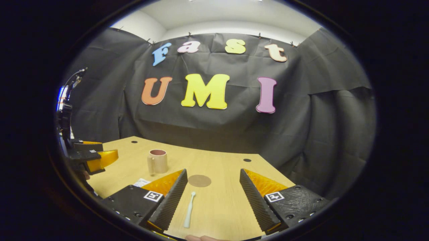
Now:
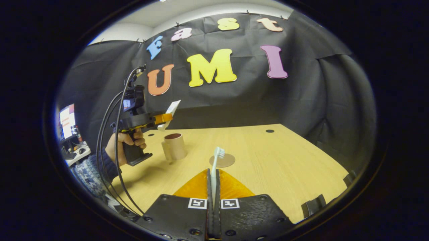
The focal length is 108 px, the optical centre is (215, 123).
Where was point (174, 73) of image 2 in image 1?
[170, 87]
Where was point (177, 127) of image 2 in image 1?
[161, 141]
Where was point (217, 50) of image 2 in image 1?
[216, 74]
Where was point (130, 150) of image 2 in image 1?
moved
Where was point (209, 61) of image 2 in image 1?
[205, 84]
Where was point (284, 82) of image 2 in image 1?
[270, 116]
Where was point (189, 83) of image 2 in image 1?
[181, 101]
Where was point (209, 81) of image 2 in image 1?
[200, 104]
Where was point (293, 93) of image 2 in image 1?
[276, 127]
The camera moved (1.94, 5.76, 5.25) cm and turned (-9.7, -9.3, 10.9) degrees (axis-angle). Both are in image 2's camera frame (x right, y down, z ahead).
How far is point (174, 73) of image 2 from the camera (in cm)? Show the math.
In image 1: (170, 87)
Lens distortion: too large to triangulate
Depth by eye ≈ 76.5 cm
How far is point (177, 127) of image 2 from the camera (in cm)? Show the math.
In image 1: (161, 141)
Lens distortion: too large to triangulate
Depth by eye ≈ 85.6 cm
